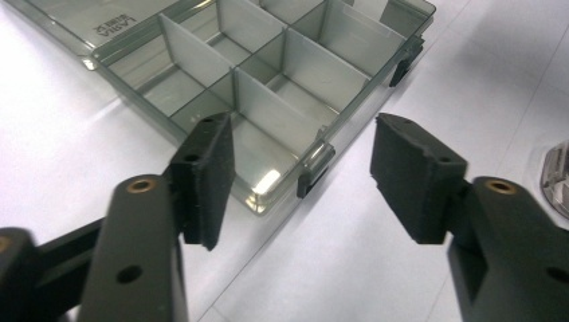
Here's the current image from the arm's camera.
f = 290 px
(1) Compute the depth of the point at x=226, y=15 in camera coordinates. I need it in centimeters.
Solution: Maybe 21.3 centimeters.
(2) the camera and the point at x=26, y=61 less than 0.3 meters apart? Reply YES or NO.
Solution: YES
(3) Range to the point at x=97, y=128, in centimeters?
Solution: It's 18.4 centimeters away.
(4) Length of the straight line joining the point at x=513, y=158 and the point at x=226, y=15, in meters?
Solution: About 0.234 meters apart.
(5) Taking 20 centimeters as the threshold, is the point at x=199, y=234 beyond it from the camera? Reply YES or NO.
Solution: NO
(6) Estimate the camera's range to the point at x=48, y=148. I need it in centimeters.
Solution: The depth is 17.4 centimeters.
